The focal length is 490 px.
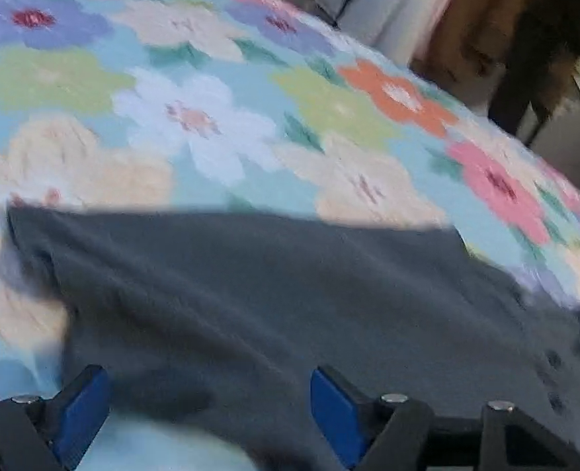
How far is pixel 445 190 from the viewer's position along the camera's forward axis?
47.2cm

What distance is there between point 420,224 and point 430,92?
41.3 centimetres

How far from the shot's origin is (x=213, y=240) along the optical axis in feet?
0.86

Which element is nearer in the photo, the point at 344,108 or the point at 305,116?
the point at 305,116

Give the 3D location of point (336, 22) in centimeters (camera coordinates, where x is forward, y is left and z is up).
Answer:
(108.6, -12.5, 49.9)

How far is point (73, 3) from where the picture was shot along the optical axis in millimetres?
464

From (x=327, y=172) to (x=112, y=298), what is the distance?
24.0 cm

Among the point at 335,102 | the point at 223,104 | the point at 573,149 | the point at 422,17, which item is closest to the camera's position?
the point at 223,104

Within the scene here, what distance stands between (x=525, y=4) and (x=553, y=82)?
0.583 ft

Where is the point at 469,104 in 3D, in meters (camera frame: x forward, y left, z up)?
(1.063, -0.422, 0.300)

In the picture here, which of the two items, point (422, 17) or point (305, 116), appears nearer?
point (305, 116)

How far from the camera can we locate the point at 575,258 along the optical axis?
53.2 cm

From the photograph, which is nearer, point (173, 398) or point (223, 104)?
point (173, 398)

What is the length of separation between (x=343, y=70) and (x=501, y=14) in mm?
565

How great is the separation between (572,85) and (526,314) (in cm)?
84.5

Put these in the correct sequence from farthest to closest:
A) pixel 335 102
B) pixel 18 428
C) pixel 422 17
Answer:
1. pixel 422 17
2. pixel 335 102
3. pixel 18 428

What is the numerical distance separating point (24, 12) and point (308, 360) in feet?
1.42

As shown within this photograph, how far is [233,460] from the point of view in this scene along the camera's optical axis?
0.19 metres

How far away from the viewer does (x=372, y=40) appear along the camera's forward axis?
97.6 cm

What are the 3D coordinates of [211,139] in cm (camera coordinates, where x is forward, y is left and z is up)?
(36.0, 5.7, 7.1)

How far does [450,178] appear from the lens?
1.627 feet

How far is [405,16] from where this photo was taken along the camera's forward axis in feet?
3.03

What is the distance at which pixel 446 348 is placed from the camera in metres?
0.28
